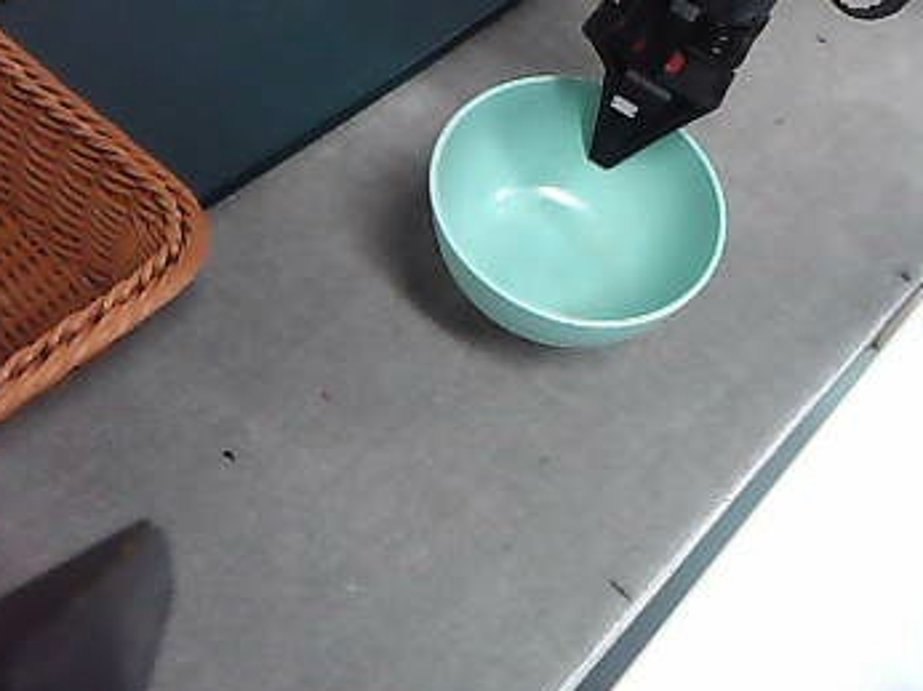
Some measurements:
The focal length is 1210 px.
does the gripper need to shift right to line up with the bowl at (569, 249)
no
how far ahead of the gripper tips is the bowl at (569, 249) along its axis
0.410 m
Would a move to the left bring the gripper in line with the brown wicker basket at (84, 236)?
yes
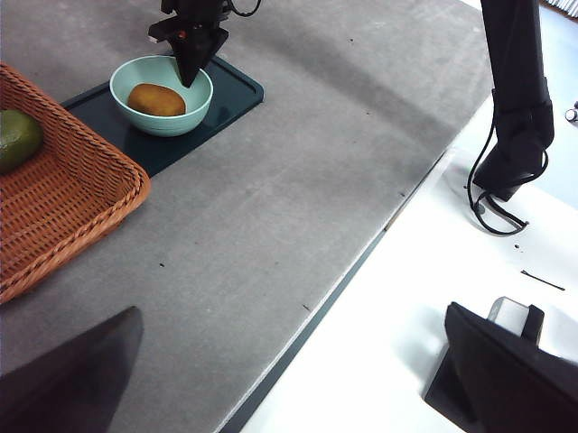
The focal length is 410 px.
does the gripper need to shift right to line up with the green fruit
no
how far ahead of the gripper tips is the green fruit along its axis
0.329 m
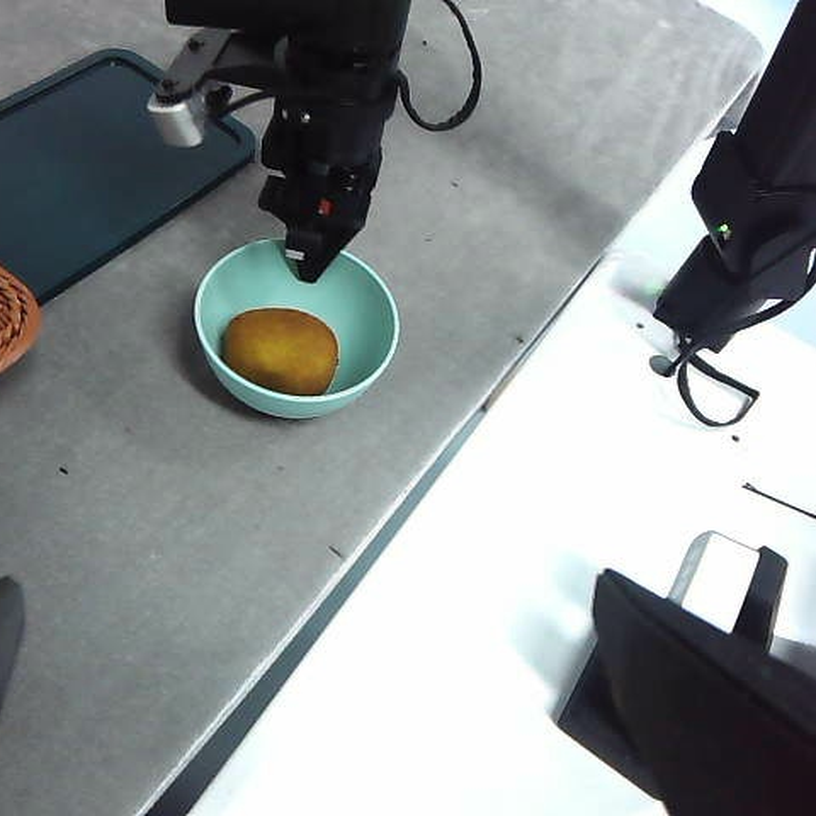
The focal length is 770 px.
does the gripper need to shift right to line up with the mint-green bowl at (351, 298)
yes
how far ahead of the gripper tips is the black arm mount at (320, 55) along its axis
0.298 m
